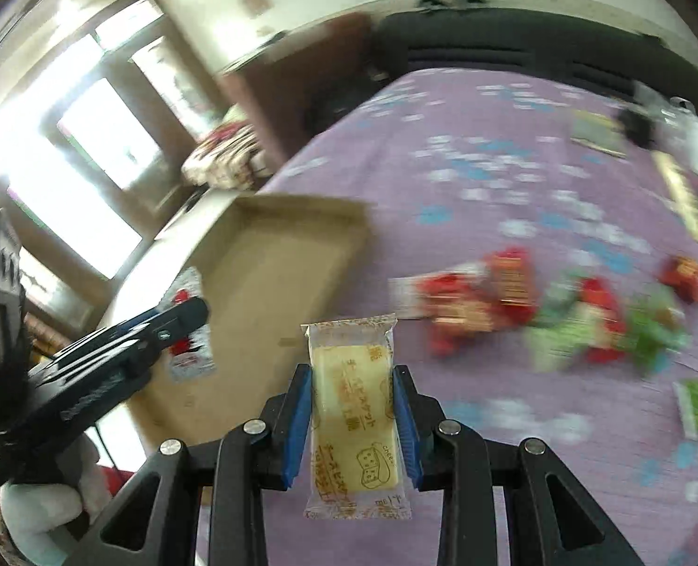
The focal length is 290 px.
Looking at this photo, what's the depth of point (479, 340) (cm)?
19.3
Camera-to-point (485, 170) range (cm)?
28.2
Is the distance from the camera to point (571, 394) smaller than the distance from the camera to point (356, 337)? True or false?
false
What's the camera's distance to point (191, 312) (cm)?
14.9
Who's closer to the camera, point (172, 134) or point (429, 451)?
point (429, 451)
